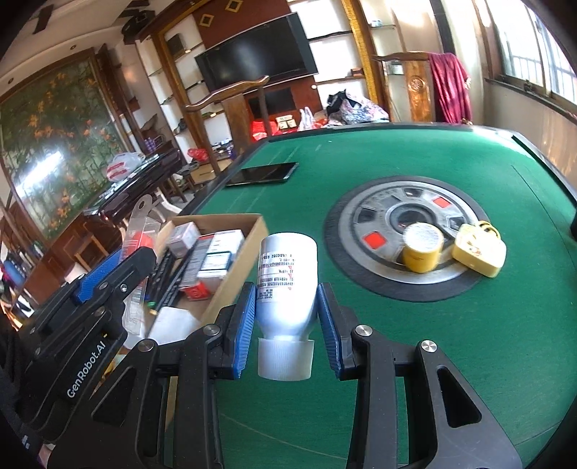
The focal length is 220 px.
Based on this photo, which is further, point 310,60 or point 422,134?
point 310,60

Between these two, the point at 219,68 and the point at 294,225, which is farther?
the point at 219,68

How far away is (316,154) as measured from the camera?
1.572ft

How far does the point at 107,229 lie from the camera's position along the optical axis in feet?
6.715

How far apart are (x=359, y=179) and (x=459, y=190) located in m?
0.170

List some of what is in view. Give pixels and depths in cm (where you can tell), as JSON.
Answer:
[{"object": "box", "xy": [252, 245], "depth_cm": 26.3}, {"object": "black phone", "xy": [261, 173], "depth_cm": 46.1}, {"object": "yellow padlock", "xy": [478, 248]}, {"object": "white bottle", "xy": [288, 284], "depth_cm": 10.8}, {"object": "yellow tin", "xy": [422, 248], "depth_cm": 17.1}]

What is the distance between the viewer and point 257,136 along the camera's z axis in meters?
2.106

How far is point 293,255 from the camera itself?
0.377 ft

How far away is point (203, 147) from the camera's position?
2.649 meters

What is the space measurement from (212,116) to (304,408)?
291.7 centimetres

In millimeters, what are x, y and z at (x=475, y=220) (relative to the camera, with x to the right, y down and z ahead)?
(242, -19, 204)

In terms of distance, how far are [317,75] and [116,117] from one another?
2.739m

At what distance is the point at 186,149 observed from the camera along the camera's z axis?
268.9cm

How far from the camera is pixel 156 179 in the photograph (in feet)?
4.834

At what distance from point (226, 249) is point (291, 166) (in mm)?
260

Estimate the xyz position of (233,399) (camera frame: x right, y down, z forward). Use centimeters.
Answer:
(-4.5, 14.2, 15.2)

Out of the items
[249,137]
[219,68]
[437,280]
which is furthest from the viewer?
[219,68]

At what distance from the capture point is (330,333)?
0.082 meters
